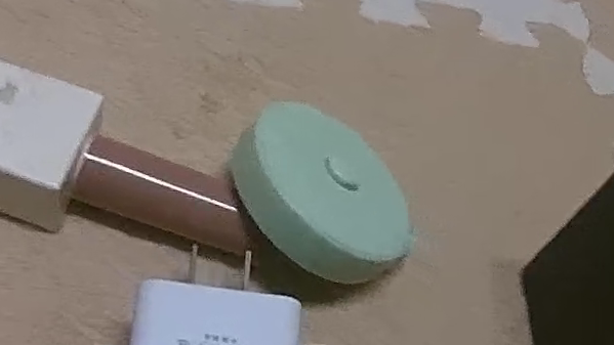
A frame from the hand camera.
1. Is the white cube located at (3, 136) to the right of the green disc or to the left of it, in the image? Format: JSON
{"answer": "left"}
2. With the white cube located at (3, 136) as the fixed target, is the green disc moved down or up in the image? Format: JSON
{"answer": "up"}
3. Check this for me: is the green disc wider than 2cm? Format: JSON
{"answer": true}
